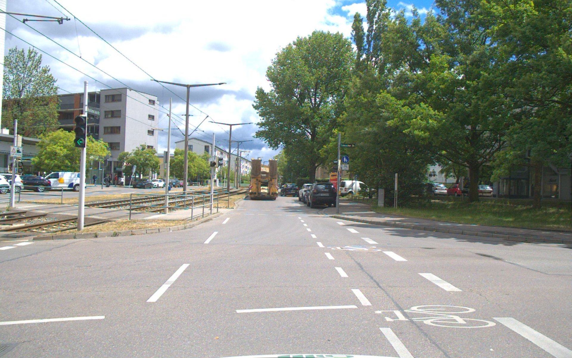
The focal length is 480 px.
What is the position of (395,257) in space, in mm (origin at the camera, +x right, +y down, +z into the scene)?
(2269, 1691, 10457)

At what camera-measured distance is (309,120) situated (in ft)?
207

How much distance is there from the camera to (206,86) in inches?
1685

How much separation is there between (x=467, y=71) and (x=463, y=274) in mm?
18188

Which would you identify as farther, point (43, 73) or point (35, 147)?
point (43, 73)

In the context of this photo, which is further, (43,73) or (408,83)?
(43,73)

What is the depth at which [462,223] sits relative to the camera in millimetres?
19118

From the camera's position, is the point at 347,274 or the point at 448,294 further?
the point at 347,274

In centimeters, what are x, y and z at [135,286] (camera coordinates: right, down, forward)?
(-230, 156, 713)

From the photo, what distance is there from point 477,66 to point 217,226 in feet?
53.8

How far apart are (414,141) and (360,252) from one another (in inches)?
628

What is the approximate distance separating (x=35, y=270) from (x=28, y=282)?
4.06ft

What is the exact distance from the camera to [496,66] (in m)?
23.3

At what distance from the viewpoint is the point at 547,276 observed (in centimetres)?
842

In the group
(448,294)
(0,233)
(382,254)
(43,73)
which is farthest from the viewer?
(43,73)

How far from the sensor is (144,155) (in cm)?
7595

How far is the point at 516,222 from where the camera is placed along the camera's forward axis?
19.0 meters

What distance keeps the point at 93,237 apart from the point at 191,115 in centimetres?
3112

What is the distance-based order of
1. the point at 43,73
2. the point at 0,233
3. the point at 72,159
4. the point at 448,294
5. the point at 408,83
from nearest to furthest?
the point at 448,294
the point at 0,233
the point at 408,83
the point at 72,159
the point at 43,73

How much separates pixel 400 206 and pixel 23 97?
63.4 meters

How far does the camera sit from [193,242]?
12.4m

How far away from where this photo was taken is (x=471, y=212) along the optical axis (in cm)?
2395

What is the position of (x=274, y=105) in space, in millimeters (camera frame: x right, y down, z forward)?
(-2276, -9462, 67857)
